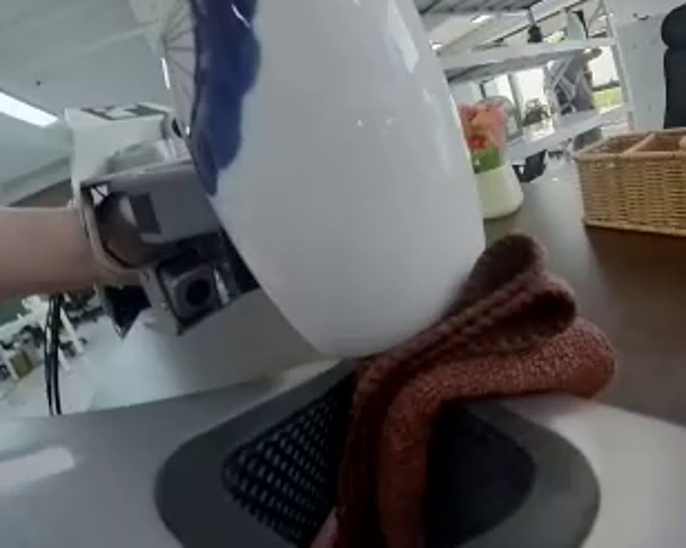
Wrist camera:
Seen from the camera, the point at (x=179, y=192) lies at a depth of 13.8 cm.
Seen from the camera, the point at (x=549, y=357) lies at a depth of 7.8 cm.
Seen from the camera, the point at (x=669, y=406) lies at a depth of 13.4 cm.
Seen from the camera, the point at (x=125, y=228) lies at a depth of 18.7 cm.
